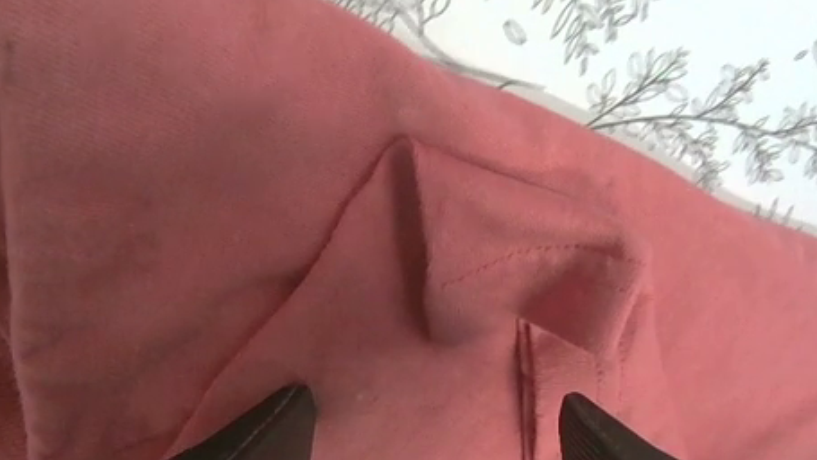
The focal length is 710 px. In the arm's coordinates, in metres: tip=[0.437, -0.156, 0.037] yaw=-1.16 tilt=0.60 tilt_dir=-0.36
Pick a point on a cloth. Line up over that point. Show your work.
Cloth: pixel (176, 191)
Where the gripper would land: (409, 382)
Error right in the picture ≈ -0.043 m
Error up in the picture ≈ 0.050 m
Picture right, in the arm's axes = (cos(yaw), sin(yaw)) = (cos(-1.16), sin(-1.16)) = (0.399, -0.917)
Picture up, in the arm's axes = (-sin(yaw), cos(yaw)) = (0.917, 0.399)
Move = error right × picture right + error up × picture up = -0.043 × (0.399, -0.917) + 0.050 × (0.917, 0.399) = (0.029, 0.059) m
Goal = tip + move = (0.437, -0.156) + (0.029, 0.059) = (0.466, -0.097) m
Length of the move = √(0.029² + 0.059²) = 0.066 m
Already lined up (within 0.02 m)? 0.066 ≥ 0.02, so no
